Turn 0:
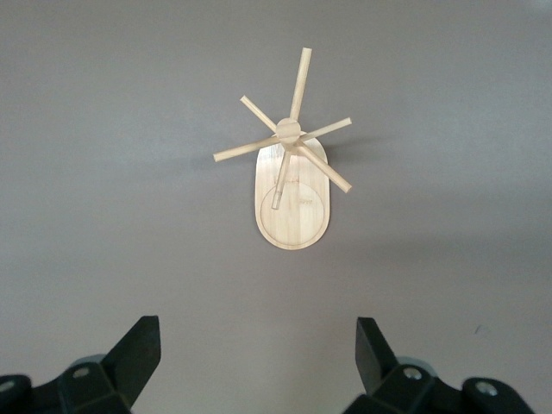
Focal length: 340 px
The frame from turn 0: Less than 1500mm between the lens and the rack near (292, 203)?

yes

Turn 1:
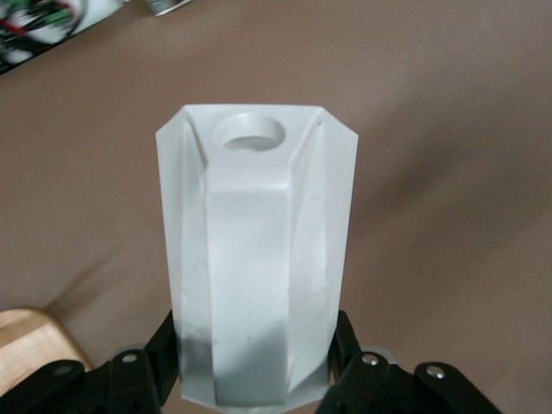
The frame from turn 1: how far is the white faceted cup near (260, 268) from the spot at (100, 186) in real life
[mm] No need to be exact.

The actual distance between the spot at (100, 186) and the white faceted cup near (260, 268) is close to 478mm.

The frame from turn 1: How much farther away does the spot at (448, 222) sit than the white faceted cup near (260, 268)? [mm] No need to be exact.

Seen from the camera, the spot at (448, 222) lies further off than the white faceted cup near (260, 268) by about 473mm.

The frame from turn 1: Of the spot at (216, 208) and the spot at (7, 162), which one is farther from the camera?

In terms of distance to the camera, between the spot at (7, 162) and the spot at (216, 208) the larger belongs to the spot at (7, 162).

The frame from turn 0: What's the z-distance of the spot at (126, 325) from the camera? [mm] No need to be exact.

The spot at (126, 325) is at a depth of 667mm.

